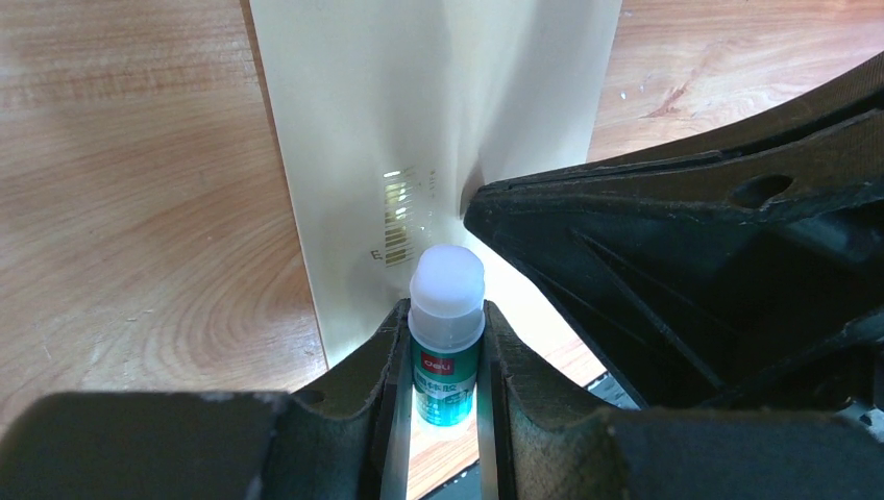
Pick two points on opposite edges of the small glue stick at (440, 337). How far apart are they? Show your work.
Real size ≈ 1.6 cm
Opposite edges: (412, 337), (479, 337)
Size in the image = 479 - 412 = 67 px
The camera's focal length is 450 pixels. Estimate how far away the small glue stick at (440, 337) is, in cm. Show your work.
Distance from the camera = focal length * real size / size in the image = 450 * 1.6 / 67 = 10.7 cm
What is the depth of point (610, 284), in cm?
11.6
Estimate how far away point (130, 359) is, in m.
0.10
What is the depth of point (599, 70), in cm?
14.9
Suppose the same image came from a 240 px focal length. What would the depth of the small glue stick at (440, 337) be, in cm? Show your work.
Distance from the camera = focal length * real size / size in the image = 240 * 1.6 / 67 = 5.7 cm
